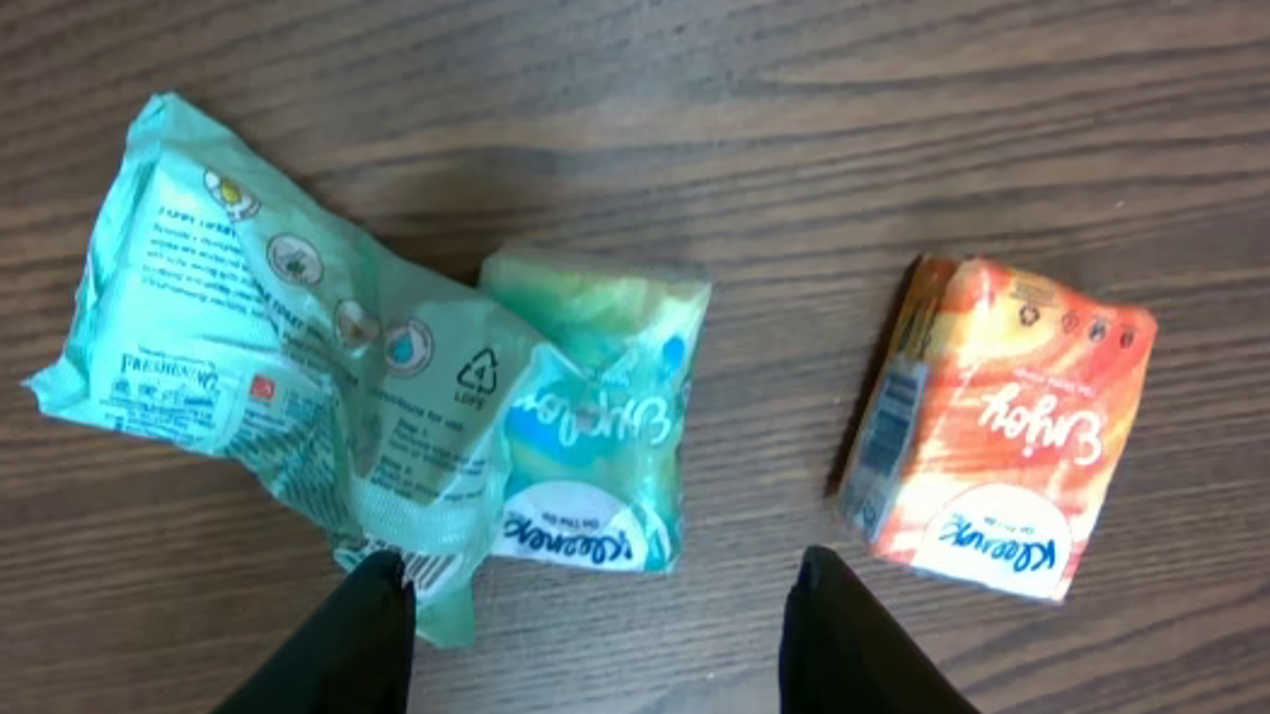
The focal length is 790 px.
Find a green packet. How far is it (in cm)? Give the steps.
Location: (269, 347)
Edges: (90, 243), (505, 487)
Size in the image = sqrt((505 - 90)^2 + (487 - 243)^2) = 481 px
Physical size ≈ 10.2 cm
Depth = focal length * physical size / size in the image = 790 * 10.2 / 481 = 16.8 cm
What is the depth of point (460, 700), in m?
0.223
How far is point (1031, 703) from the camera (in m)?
0.230
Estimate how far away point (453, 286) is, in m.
0.169
